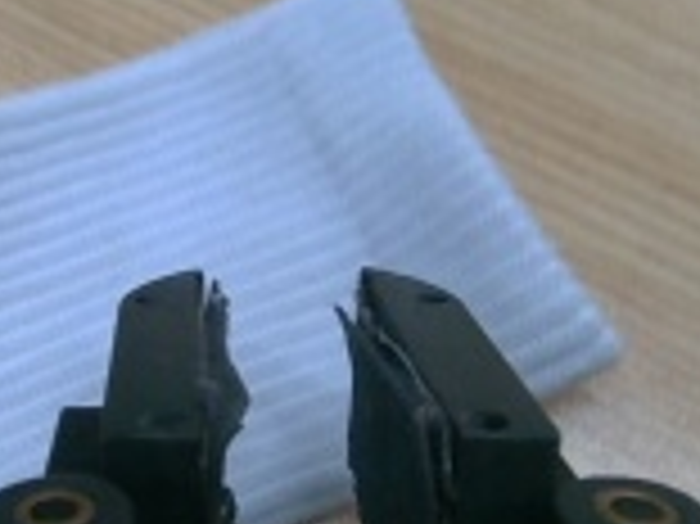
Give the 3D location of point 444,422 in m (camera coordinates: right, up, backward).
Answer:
(0.007, -0.012, -0.078)

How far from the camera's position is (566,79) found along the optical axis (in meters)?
0.156

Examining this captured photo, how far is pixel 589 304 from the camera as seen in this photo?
5.47 inches

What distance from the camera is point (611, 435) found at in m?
0.134

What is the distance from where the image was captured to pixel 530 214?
14.5 centimetres

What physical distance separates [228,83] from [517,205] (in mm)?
46

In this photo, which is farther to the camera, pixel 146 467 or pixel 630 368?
pixel 630 368

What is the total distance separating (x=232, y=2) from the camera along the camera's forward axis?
0.159 m

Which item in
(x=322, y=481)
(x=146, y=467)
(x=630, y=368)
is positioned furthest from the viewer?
(x=630, y=368)

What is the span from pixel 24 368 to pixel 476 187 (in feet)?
0.201

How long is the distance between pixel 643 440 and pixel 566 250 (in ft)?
0.091

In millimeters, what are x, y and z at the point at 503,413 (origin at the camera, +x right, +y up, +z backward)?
(12, -12, -79)

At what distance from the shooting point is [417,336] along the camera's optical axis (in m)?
0.089

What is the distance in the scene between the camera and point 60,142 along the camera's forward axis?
0.133 m

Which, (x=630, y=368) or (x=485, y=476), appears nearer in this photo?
(x=485, y=476)

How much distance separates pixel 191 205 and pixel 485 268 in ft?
0.129

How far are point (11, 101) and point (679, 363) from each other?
99 millimetres

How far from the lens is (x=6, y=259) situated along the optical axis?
0.123 m

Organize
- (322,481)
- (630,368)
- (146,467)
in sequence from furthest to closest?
(630,368), (322,481), (146,467)

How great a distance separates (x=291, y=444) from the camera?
112mm

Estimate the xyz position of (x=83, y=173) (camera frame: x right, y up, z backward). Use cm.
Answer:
(-3.7, 1.2, -13.1)

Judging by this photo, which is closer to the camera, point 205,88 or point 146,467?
point 146,467

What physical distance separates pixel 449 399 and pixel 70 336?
0.059 meters
